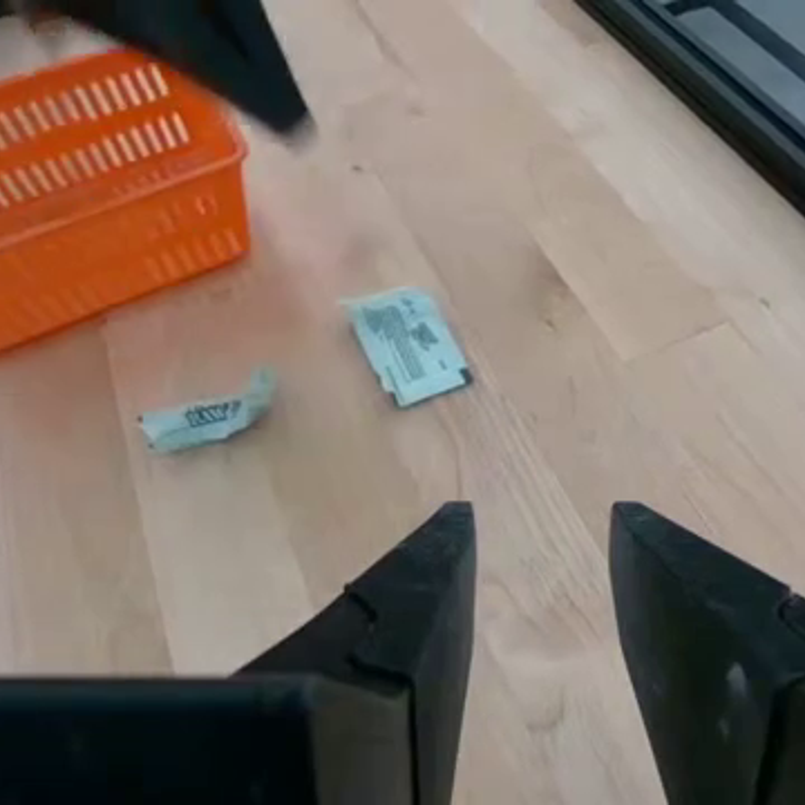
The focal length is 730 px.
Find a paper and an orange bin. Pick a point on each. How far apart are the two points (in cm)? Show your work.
Paper: pixel (403, 334), depth ≈ 29.5 cm
Orange bin: pixel (41, 197), depth ≈ 35.0 cm
Gap across the image ≈ 19.5 cm
Depth gap = 35.0 − 29.5 = 5.5 cm
Total distance = √(gap across the image² + depth gap²) = √(19.5² + 5.5²) = 20.3 cm
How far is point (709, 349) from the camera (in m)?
0.285
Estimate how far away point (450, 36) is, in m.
0.420
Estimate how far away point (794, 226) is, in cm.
31.8
